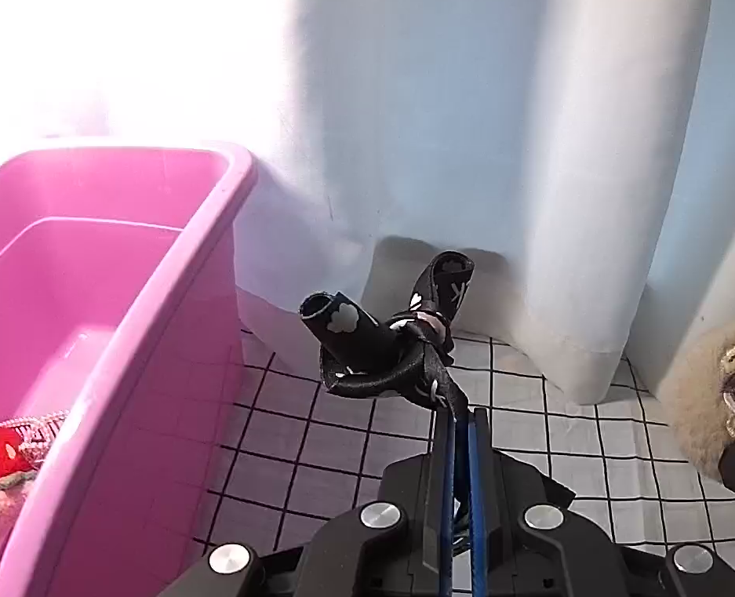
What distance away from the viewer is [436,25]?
289 mm

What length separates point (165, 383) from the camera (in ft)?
0.75

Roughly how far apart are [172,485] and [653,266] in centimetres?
41.1

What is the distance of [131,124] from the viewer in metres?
0.38

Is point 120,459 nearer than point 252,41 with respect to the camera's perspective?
Yes

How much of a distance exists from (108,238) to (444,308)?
31.9 centimetres

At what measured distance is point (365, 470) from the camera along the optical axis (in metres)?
0.34

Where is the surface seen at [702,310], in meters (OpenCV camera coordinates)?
(0.250, 0.009, 0.299)

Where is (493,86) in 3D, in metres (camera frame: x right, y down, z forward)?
(0.085, -0.152, 0.310)

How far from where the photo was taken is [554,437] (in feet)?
1.18

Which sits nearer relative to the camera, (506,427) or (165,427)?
(165,427)

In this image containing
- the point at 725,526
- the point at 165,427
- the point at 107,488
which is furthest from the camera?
the point at 725,526

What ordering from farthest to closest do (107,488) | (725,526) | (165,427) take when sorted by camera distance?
(725,526), (165,427), (107,488)

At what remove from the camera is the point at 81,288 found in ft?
1.28

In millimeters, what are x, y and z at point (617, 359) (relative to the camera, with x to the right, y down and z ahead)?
(199, 50, 346)

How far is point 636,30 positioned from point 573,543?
9.64 inches

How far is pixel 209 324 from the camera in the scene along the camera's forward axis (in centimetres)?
28.6

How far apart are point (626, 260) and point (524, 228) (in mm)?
93

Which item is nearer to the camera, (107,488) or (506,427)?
(107,488)

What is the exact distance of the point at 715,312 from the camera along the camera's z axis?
28.5 cm

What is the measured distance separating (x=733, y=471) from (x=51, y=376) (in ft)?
1.62

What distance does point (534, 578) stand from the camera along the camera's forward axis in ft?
0.21

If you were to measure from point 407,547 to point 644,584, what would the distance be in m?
0.04
